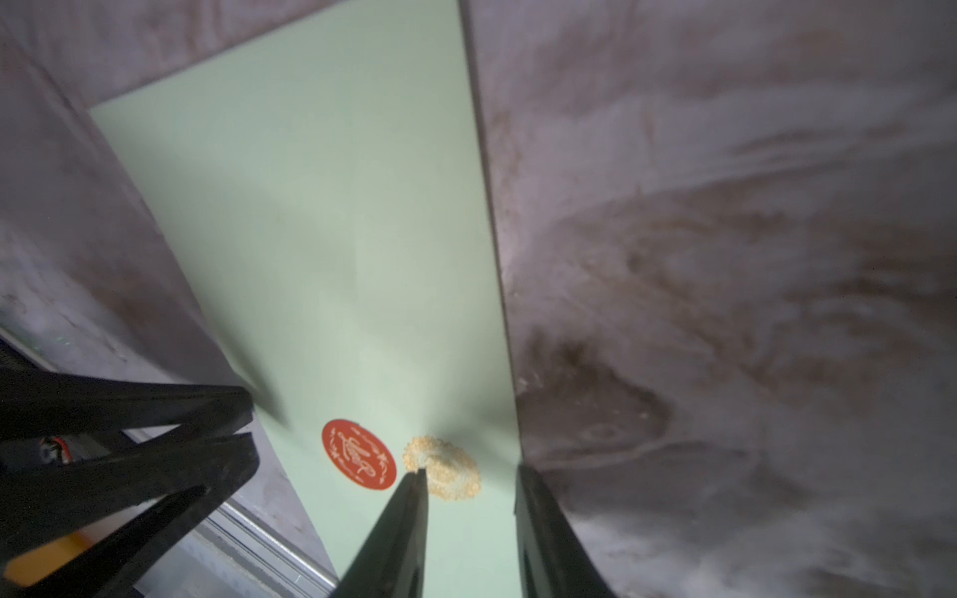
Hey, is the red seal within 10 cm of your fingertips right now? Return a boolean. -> True
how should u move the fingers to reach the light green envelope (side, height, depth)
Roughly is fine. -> Left: 4 cm; up: 8 cm; forward: 2 cm.
